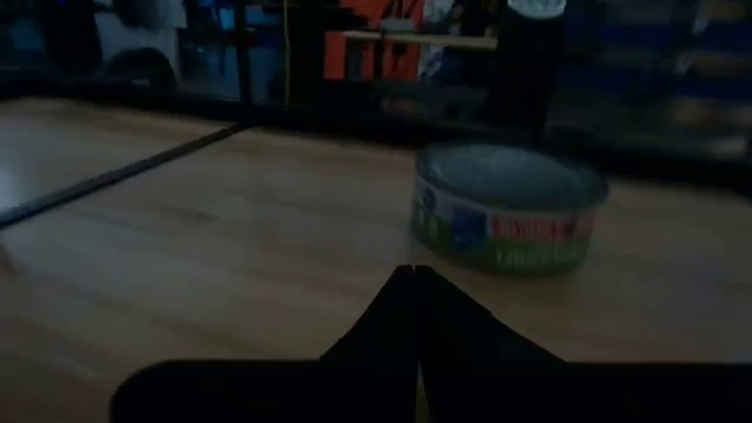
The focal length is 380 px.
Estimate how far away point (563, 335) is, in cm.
12.6
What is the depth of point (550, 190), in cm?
15.0
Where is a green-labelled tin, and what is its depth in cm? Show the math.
Pixel: (508, 201)
Opposite edges: (414, 195), (593, 225)
Size in the image = √((593 - 414)² + (225 - 195)²) = 181 px
Physical size ≈ 7.3 cm
Depth = focal length × physical size / size in the image = 380 × 7.3 / 181 = 15.3 cm
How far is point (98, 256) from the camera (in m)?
0.159
